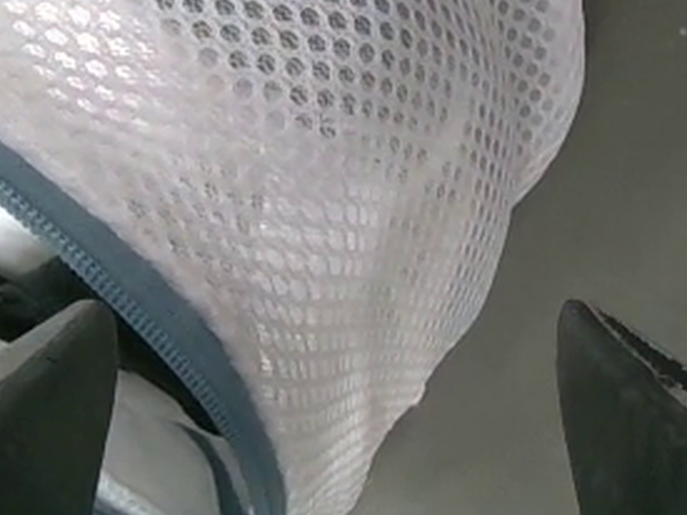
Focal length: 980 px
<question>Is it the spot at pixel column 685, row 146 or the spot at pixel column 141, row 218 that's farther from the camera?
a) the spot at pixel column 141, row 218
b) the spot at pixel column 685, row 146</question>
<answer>b</answer>
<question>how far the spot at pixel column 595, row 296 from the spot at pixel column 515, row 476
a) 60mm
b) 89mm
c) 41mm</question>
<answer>a</answer>
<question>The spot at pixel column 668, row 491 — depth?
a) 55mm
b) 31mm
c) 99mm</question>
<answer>c</answer>
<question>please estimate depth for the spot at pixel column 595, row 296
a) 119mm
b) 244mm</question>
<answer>b</answer>
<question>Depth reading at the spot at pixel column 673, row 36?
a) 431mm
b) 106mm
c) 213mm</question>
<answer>c</answer>
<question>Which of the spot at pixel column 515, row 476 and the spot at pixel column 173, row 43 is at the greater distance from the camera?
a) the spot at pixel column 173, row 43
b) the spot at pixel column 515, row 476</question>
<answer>b</answer>
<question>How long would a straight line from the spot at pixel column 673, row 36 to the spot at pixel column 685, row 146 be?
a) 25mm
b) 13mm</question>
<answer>a</answer>
